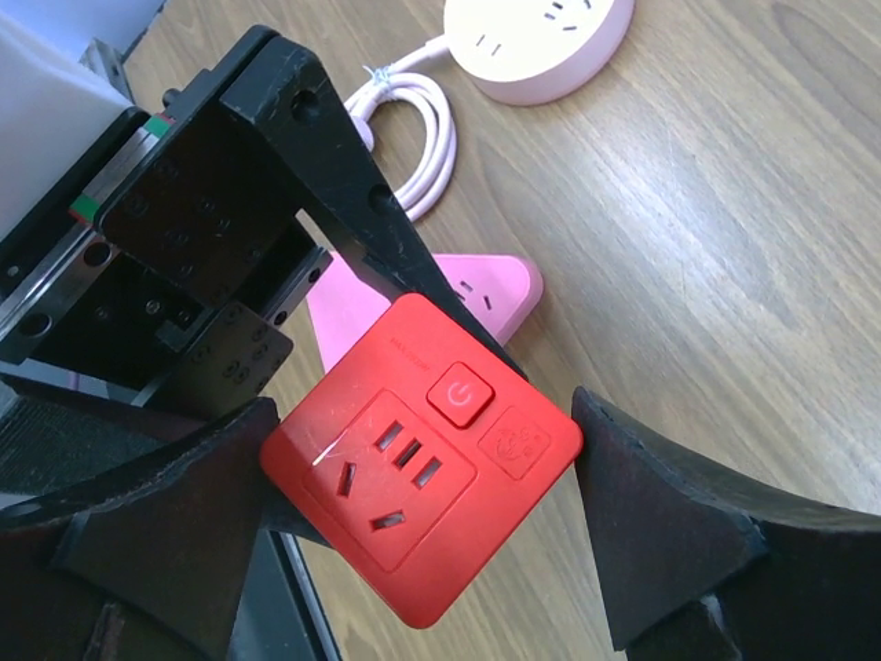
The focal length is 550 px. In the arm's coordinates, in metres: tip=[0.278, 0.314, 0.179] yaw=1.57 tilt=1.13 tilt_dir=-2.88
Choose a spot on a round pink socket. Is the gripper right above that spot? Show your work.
Round pink socket: at (544, 39)
Where the gripper would land: (423, 404)
Error right in the image ≈ 0.006 m
Error up in the image ≈ 0.189 m
Image right, in the arm's axes = (cos(yaw), sin(yaw)) = (cos(1.57), sin(1.57)) = (0.001, 1.000)
Image up, in the arm's axes = (-sin(yaw), cos(yaw)) = (-1.000, 0.001)
Move = error right × image right + error up × image up = 0.006 × (0.001, 1.000) + 0.189 × (-1.000, 0.001) = (-0.189, 0.006) m
Goal = tip + move = (0.278, 0.314) + (-0.189, 0.006) = (0.089, 0.320) m
Distance to move = √((-0.189)² + 0.006²) = 0.189 m
Lined up (within 0.02 m)? 0.189 ≥ 0.02, so no
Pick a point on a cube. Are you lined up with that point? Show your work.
Cube: at (420, 482)
Where the gripper would land: (423, 404)
Error right in the image ≈ 0.009 m
Error up in the image ≈ -0.020 m
Image right, in the arm's axes = (cos(yaw), sin(yaw)) = (cos(1.57), sin(1.57)) = (0.001, 1.000)
Image up, in the arm's axes = (-sin(yaw), cos(yaw)) = (-1.000, 0.001)
Move = error right × image right + error up × image up = 0.009 × (0.001, 1.000) + (-0.020) × (-1.000, 0.001) = (0.020, 0.009) m
Goal = tip + move = (0.278, 0.314) + (0.020, 0.009) = (0.298, 0.323) m
Distance to move = √(0.020² + 0.009²) = 0.022 m
Lined up (within 0.02 m)? 0.022 ≥ 0.02, so no
